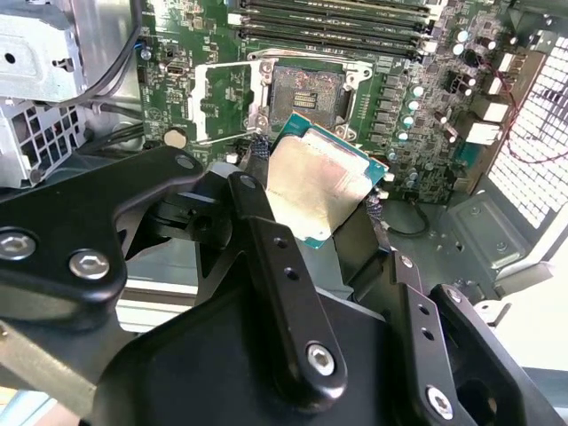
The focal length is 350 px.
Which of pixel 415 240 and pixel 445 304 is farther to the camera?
pixel 415 240

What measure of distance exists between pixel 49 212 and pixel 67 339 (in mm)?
25

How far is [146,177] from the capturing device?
3.58 inches

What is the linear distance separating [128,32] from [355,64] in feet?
0.617

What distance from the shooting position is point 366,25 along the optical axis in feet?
0.876

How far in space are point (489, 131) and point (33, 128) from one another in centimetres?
35.9

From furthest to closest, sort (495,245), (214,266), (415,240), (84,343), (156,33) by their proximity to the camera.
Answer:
(415,240) > (156,33) > (495,245) > (214,266) > (84,343)

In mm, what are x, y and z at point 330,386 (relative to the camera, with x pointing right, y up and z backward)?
(8, -30, -60)

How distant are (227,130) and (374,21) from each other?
150 mm

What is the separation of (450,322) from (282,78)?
24.0cm

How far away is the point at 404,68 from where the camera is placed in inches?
11.26

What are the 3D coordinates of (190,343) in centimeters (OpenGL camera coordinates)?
(-1.6, -2.3, -6.1)

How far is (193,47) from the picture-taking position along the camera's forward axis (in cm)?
28.2

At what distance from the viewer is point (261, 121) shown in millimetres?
309

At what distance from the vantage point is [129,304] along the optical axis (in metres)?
0.237

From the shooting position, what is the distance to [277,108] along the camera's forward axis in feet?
1.003

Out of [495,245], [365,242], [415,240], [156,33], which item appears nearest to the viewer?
[365,242]

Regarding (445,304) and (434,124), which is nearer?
(445,304)

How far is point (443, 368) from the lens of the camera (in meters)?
0.075

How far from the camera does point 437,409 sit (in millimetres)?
64

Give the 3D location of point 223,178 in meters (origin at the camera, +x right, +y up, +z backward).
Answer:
(-0.019, 0.011, -0.116)

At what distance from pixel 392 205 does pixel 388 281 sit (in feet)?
0.847

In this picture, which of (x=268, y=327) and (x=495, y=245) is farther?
(x=495, y=245)
